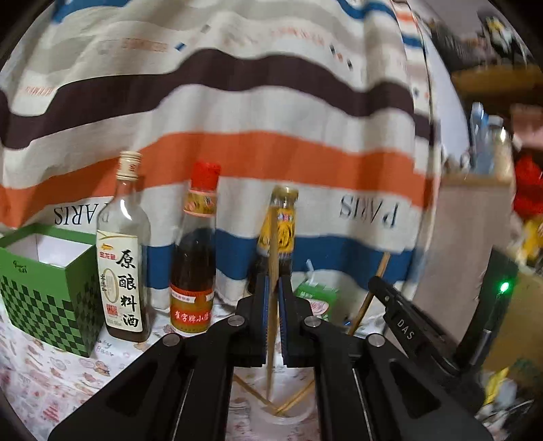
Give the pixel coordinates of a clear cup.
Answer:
(282, 412)

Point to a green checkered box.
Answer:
[51, 282]

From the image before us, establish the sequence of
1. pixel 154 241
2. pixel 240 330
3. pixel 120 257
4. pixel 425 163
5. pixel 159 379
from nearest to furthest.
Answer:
pixel 159 379 < pixel 240 330 < pixel 120 257 < pixel 154 241 < pixel 425 163

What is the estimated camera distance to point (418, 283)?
30.8 cm

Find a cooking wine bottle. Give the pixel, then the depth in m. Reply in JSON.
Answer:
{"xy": [124, 258], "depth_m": 0.201}

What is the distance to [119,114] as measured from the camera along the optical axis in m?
0.210

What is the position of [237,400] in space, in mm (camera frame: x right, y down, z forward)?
(-58, 303, 266)

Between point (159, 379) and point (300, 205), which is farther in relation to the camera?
point (300, 205)

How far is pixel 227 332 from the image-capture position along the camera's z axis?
7.1 cm

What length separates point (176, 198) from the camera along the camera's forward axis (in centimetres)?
24.1

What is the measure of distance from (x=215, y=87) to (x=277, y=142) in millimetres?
120

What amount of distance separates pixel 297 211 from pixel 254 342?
0.245 meters

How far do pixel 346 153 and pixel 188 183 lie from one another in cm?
24.8

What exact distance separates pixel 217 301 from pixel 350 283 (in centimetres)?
23.3

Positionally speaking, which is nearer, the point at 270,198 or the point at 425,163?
the point at 270,198

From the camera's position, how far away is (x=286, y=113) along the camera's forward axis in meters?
0.247

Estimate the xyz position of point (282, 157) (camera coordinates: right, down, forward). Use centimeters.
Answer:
(1.6, -9.1, 26.6)

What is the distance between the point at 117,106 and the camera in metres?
0.199

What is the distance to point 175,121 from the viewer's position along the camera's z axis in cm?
21.8

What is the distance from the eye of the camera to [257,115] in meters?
0.247
